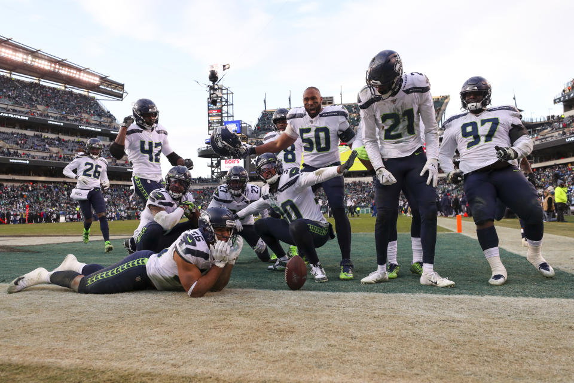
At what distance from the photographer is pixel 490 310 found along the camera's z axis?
268cm

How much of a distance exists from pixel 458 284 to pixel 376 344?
86.5 inches

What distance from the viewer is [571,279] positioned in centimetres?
393

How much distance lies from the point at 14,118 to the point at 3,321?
50808 mm

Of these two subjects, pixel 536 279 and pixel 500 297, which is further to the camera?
pixel 536 279

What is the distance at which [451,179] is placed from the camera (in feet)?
14.4

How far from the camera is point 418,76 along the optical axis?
4031mm

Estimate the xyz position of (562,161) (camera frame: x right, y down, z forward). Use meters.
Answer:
(32.87, -3.53, 46.50)

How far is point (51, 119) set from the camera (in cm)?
4612

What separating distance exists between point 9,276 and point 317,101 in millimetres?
4300

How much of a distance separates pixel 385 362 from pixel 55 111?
184 ft

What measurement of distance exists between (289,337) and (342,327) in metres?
0.36

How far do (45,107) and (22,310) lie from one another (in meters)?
54.0

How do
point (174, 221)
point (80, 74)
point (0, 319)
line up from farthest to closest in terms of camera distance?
point (80, 74) > point (174, 221) > point (0, 319)

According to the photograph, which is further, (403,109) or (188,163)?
(188,163)

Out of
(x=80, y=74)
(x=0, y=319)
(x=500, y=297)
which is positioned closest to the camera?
(x=0, y=319)

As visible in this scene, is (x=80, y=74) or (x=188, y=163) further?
(x=80, y=74)

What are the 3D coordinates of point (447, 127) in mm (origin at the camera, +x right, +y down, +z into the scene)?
(1910, -758, 4645)

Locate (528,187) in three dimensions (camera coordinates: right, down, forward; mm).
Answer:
(2517, -40, 4062)

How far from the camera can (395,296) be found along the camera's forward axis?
10.5ft

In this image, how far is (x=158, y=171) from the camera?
6199 mm

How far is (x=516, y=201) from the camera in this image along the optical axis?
405 centimetres

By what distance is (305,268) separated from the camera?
11.8 feet
